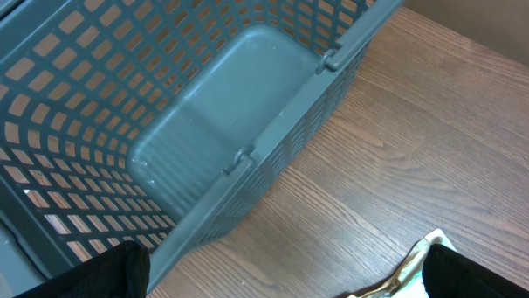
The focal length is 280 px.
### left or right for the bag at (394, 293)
right

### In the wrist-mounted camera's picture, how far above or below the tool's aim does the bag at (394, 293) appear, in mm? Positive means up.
-256

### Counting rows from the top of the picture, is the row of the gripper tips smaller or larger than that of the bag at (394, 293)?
smaller

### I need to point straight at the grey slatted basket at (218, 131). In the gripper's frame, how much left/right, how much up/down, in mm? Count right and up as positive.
(-108, -102)

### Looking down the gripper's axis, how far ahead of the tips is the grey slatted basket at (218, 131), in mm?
390

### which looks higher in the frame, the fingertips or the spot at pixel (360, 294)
the fingertips

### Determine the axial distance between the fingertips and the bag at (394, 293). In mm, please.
189

